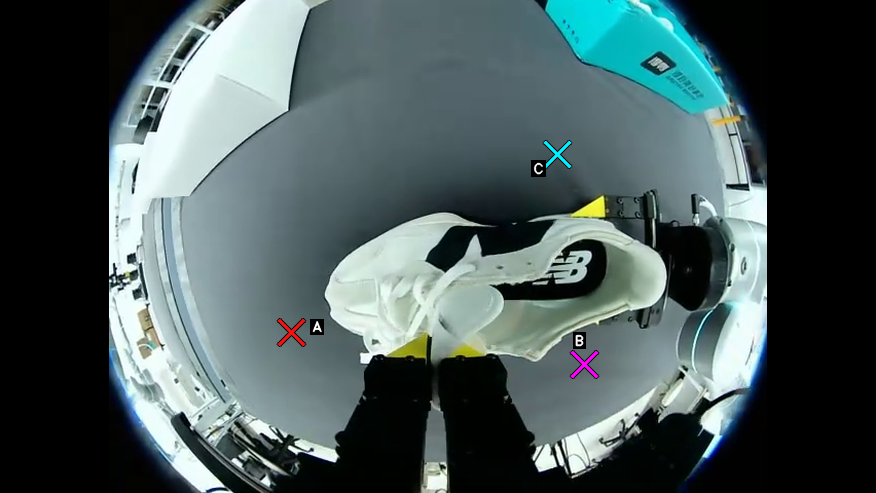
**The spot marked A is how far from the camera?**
around 9.8 inches

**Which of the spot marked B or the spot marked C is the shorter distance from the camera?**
the spot marked C

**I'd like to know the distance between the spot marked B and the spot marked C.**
around 11.2 inches

